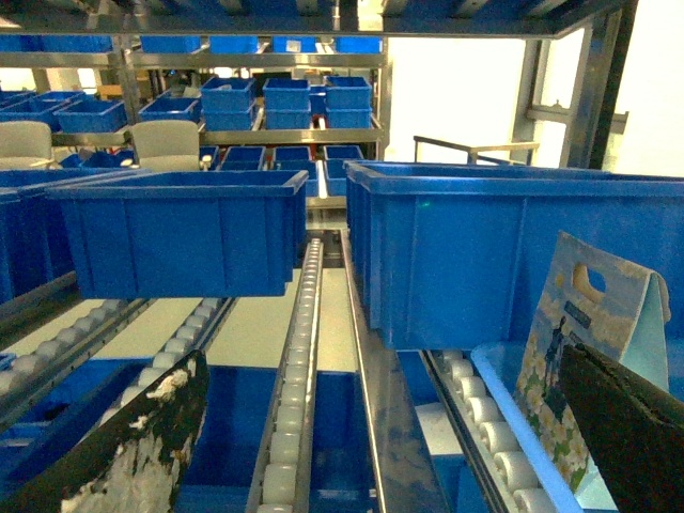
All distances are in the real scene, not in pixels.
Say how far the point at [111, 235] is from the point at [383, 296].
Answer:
431 mm.
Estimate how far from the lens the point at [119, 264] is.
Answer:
632 mm.
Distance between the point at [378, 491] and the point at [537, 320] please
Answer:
185 mm.
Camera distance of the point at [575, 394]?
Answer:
98 mm.
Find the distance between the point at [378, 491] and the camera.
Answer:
259 mm.
